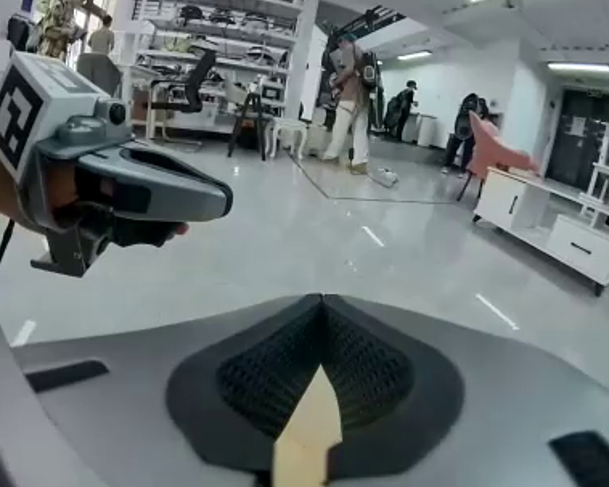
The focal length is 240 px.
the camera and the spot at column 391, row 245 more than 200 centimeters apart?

No

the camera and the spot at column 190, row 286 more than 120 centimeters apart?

No

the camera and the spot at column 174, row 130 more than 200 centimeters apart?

Yes

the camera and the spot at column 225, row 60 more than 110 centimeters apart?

Yes

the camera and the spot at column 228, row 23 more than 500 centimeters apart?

No

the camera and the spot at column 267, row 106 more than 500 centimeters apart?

No

